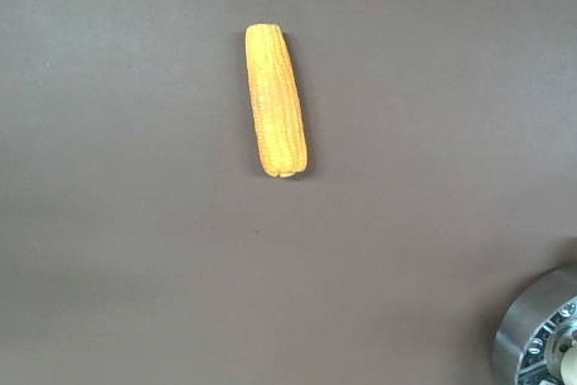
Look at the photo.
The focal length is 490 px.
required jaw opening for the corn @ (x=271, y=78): 4.7 cm
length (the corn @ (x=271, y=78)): 15.3 cm
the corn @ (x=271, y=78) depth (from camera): 48.7 cm
